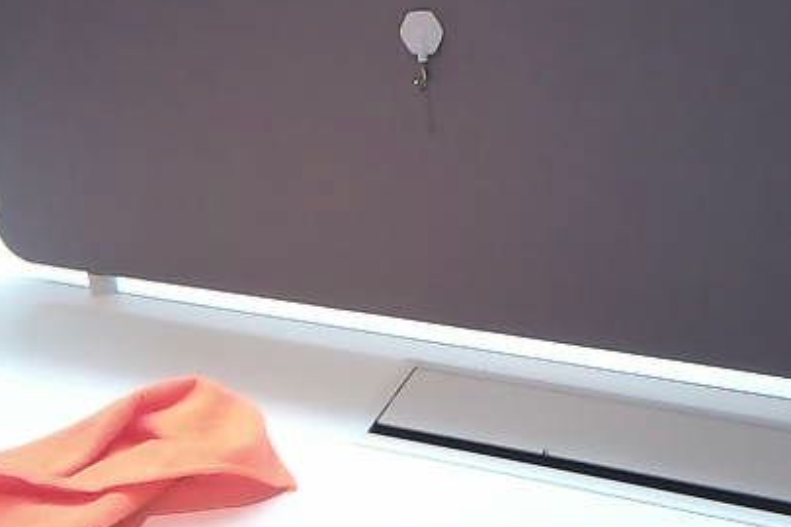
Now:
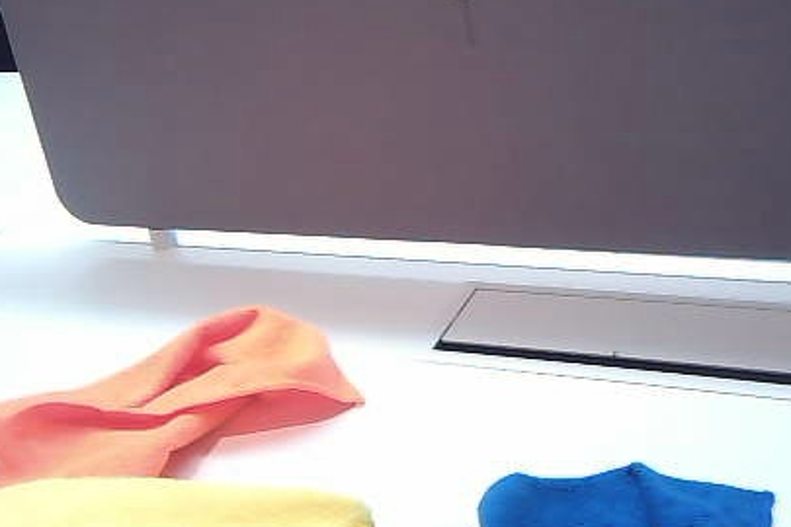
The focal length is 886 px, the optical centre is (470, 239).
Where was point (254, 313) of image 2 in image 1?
[192, 383]
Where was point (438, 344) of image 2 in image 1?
[374, 427]
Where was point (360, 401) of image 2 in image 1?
[292, 485]
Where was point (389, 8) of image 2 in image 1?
[354, 91]
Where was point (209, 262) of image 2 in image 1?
[149, 314]
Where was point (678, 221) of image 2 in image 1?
[615, 320]
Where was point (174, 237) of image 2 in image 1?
[114, 283]
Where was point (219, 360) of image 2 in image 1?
[153, 433]
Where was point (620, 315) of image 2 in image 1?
[552, 409]
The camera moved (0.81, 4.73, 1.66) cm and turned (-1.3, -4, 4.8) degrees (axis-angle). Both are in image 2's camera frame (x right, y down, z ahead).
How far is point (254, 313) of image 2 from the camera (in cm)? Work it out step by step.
In image 1: (192, 383)
Lens distortion: small
With the camera's turn undone = (192, 383) rotated by (1.3, 4, -4.8) degrees = (271, 380)
Parallax in y = 380 - 313 = 67 px
Pixels from centre = 380 - 239 = 141 px
Depth = (focal length × move down - pixels from centre × move ahead) / parallax = (886 × 4.73 - 141 × 1.66) / 67 = (4190.78 - 234.06) / 67 = 3956.72 / 67 = 59.1 cm
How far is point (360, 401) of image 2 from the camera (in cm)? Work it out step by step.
In image 1: (292, 485)
Lens distortion: small
With the camera's turn undone = (292, 485) rotated by (1.3, 4, -4.8) degrees = (376, 472)
Parallax in y = 472 - 401 = 71 px
Pixels from centre = 472 - 239 = 233 px
Depth = (focal length × move down - pixels from centre × move ahead) / parallax = (886 × 4.73 - 233 × 1.66) / 71 = (4190.78 - 386.78) / 71 = 3804 / 71 = 53.6 cm
